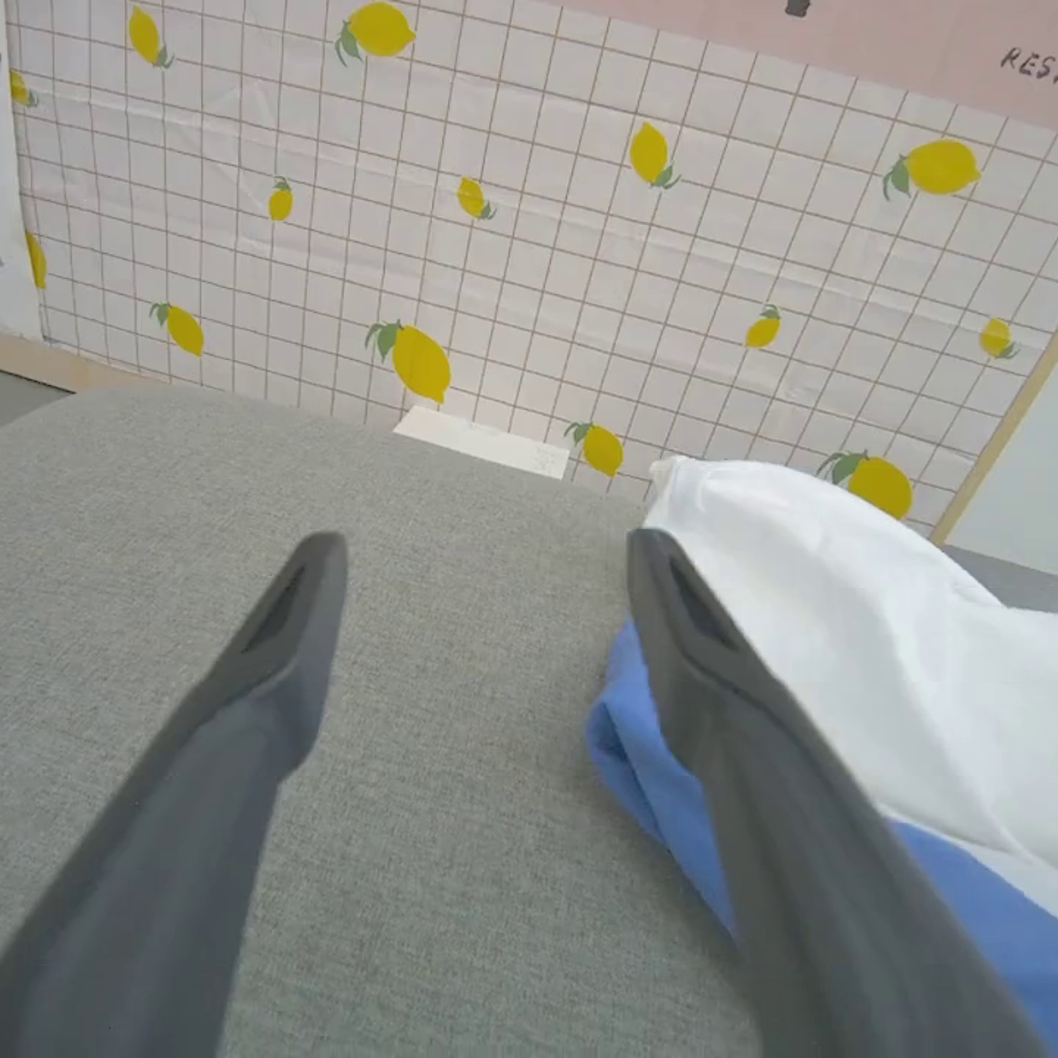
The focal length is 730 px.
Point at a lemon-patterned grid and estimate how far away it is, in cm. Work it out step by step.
Pixel: (547, 221)
Endpoints: (18, 129), (1051, 326)
Apparent size = √((1051 - 18)² + (326 - 129)²) = 1052 px
Physical size ≈ 126.3 cm
Distance from the camera = focal length × physical size / apparent size = 730 × 126.3 / 1052 = 87.6 cm
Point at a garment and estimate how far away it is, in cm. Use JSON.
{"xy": [991, 704], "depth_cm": 25.9}
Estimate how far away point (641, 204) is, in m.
0.802
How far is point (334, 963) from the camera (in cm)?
18.0
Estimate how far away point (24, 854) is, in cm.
19.3
